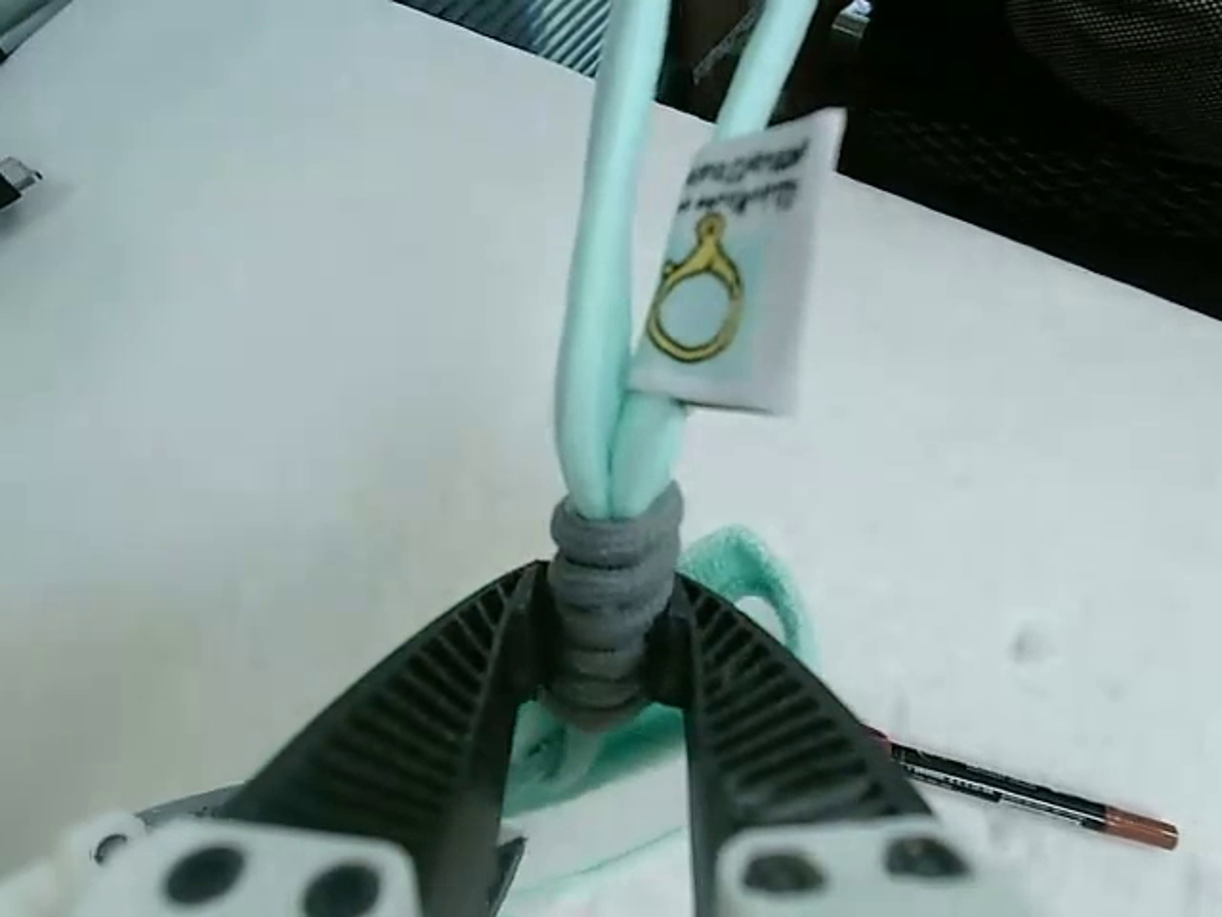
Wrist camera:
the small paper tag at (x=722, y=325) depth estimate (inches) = 4.2
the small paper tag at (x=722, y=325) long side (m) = 0.035
